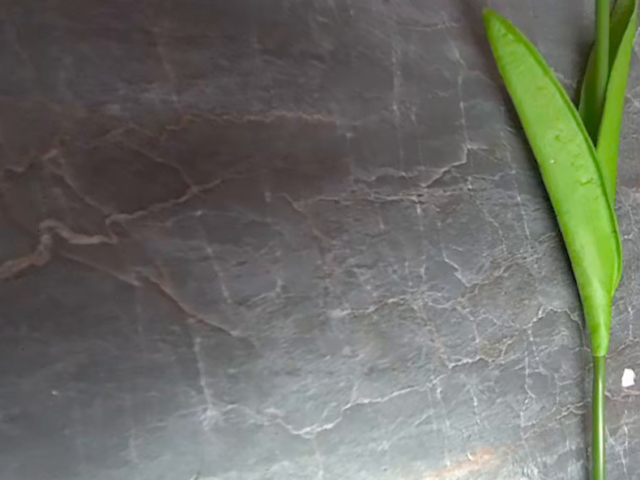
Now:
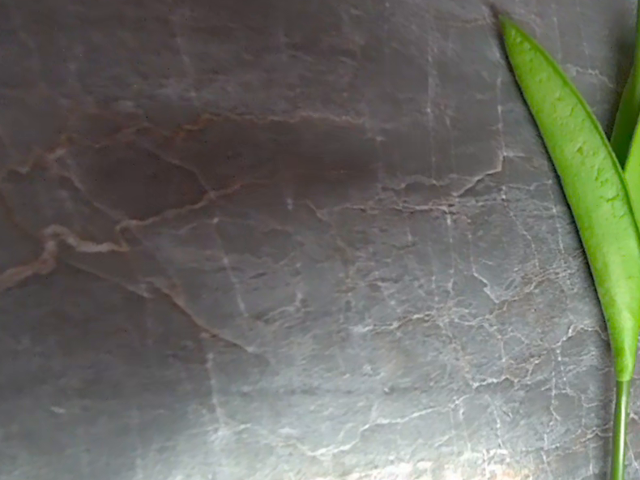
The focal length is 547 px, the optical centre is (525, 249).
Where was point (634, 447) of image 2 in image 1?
[610, 424]
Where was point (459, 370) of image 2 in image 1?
[435, 351]
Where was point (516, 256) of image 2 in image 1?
[484, 242]
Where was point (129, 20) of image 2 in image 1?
[114, 32]
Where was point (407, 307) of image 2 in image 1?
[382, 292]
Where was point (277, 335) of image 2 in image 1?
[260, 319]
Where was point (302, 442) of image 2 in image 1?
[287, 421]
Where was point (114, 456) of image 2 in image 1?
[109, 436]
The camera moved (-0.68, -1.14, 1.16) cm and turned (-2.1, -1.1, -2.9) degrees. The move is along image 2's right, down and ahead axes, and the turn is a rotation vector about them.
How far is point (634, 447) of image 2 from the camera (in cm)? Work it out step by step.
Same point in image 1: (610, 424)
Lens distortion: small, but non-square pixels can throw off triangulation
Depth by eye: about 20.4 cm
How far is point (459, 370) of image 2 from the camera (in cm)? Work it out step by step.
Same point in image 1: (435, 351)
Lens distortion: small, but non-square pixels can throw off triangulation
Depth by eye: about 16.3 cm
